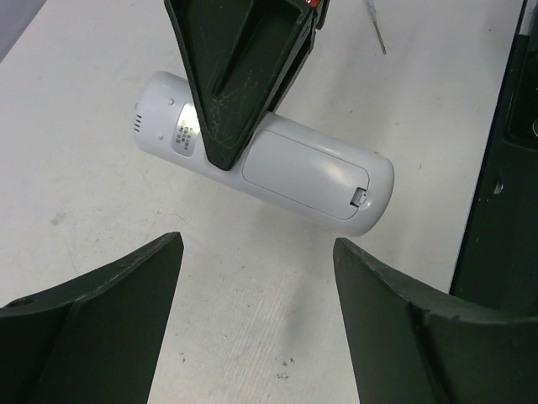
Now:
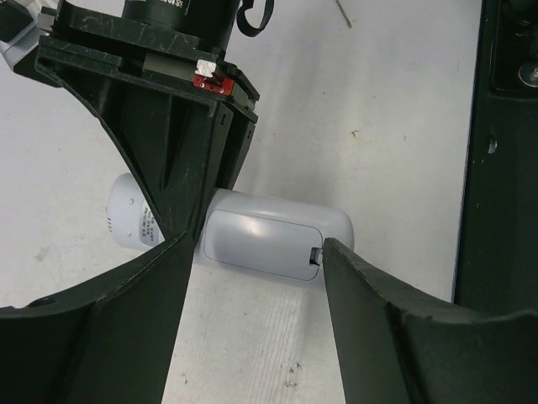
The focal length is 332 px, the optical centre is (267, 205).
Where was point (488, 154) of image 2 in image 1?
[494, 194]
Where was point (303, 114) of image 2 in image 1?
[328, 127]
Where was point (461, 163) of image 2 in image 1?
[468, 199]
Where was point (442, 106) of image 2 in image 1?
[459, 143]
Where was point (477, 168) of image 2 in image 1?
[482, 206]
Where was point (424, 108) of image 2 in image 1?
[442, 142]
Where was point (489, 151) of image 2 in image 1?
[495, 192]
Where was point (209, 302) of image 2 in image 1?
[216, 290]
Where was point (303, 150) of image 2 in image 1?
hidden
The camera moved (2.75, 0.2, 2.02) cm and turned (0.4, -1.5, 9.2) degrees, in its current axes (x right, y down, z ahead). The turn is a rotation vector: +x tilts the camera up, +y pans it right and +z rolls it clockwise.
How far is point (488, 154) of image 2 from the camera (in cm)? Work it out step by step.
In image 1: (494, 194)
Lens distortion: small
With the camera's turn undone = (494, 194) rotated by (-0.4, 1.5, -9.2) degrees = (502, 159)
Disparity in x = 502 - 488 = 14 px
Pixels from centre = 502 - 267 = 235 px
Depth = (focal length * move right - pixels from centre * move ahead) / disparity = (332 * 2.75 - 235 * 2.02) / 14 = (913 - 474.7) / 14 = 438.3 / 14 = 31.3 cm
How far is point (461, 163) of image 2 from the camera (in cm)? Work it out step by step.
In image 1: (468, 199)
Lens distortion: small
With the camera's turn undone = (468, 199) rotated by (-0.4, 1.5, -9.2) degrees = (477, 168)
Disparity in x = 477 - 461 = 16 px
Pixels from centre = 477 - 267 = 210 px
Depth = (focal length * move right - pixels from centre * move ahead) / disparity = (332 * 2.75 - 210 * 2.02) / 16 = (913 - 424.2) / 16 = 488.8 / 16 = 30.6 cm
